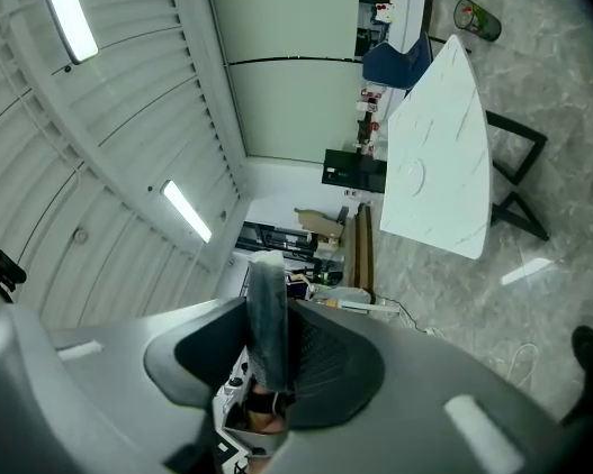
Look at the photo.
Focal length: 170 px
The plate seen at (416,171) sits 0.7 metres from the camera.
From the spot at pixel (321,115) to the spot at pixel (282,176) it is 1.5 metres.
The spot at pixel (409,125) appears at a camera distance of 0.7 metres.
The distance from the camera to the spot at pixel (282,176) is 3.4 metres.
